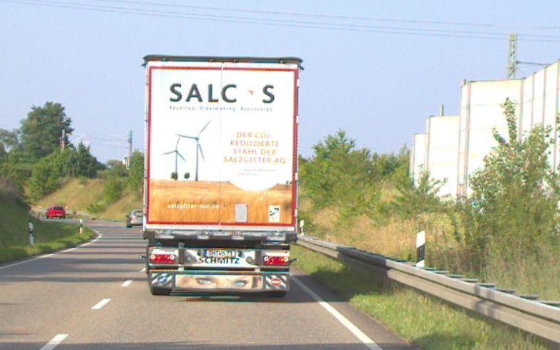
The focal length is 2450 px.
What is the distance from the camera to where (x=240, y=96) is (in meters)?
39.6

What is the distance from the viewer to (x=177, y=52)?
3965 cm

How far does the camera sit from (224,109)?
39622 millimetres

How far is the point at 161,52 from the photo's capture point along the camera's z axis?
130 feet

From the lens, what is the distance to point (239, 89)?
39660mm

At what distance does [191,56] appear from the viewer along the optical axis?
39.5 m

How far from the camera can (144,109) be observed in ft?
130
